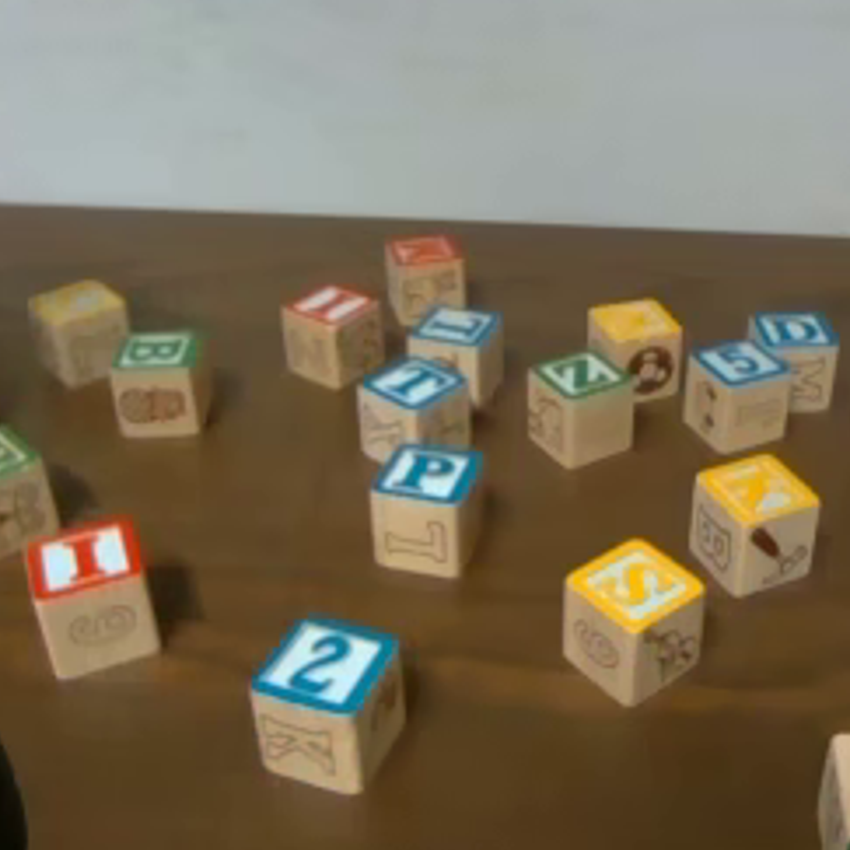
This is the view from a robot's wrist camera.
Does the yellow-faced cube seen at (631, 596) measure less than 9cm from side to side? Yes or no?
yes
